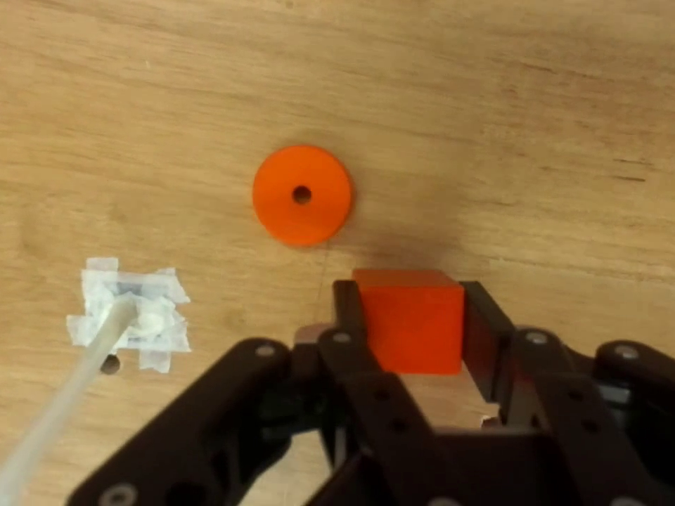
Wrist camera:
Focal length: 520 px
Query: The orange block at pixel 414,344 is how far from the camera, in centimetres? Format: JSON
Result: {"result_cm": 16.1}
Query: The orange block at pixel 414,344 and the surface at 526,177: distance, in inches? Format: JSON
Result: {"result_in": 3.3}
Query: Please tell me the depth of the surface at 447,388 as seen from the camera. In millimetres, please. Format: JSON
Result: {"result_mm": 212}
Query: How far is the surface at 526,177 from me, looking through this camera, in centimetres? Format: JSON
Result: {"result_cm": 20.0}
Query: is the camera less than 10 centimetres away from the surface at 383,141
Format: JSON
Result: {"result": false}
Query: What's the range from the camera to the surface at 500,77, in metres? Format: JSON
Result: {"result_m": 0.193}
